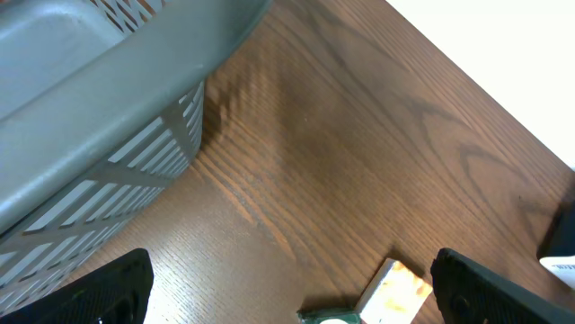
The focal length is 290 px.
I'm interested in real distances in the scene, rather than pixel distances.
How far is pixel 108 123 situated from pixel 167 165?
0.441 feet

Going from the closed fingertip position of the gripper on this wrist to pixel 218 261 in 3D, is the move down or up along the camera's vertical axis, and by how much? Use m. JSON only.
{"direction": "down", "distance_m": 0.074}

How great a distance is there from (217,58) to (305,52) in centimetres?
31.4

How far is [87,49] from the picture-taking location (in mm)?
317

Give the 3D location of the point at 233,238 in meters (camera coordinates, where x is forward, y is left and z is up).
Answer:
(0.324, 0.063, -0.084)

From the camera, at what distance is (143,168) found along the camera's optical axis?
16.2cm

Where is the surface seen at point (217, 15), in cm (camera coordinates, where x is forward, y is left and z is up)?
(8.9, 2.2, 4.5)

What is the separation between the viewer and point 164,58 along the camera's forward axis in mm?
85

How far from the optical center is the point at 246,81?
1.174ft

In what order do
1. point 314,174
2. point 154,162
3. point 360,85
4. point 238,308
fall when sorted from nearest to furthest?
point 154,162
point 238,308
point 314,174
point 360,85

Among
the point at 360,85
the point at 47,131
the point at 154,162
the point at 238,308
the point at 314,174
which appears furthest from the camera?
the point at 360,85

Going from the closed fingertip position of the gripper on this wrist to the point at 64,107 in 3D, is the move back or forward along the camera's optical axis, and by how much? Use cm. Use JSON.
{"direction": "back", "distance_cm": 1.8}

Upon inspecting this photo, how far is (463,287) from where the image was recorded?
74mm

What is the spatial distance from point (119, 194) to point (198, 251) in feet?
0.555

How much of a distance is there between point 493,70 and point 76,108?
471 millimetres

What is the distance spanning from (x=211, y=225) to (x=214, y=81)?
0.170 metres

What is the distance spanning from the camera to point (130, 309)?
8.7cm

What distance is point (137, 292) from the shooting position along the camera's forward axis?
0.296 feet

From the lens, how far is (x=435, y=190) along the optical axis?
377 millimetres

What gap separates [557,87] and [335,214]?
0.314 metres

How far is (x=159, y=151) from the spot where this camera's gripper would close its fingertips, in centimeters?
10.5

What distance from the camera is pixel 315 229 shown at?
13.44 inches

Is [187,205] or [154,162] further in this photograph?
[187,205]

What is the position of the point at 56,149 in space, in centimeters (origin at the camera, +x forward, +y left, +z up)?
(7.6, 6.1, 0.3)

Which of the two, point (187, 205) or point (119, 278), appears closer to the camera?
point (119, 278)

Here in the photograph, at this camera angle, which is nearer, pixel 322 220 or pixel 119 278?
pixel 119 278

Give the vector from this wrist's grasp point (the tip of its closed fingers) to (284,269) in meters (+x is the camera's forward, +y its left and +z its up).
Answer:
(0.232, 0.005, -0.086)
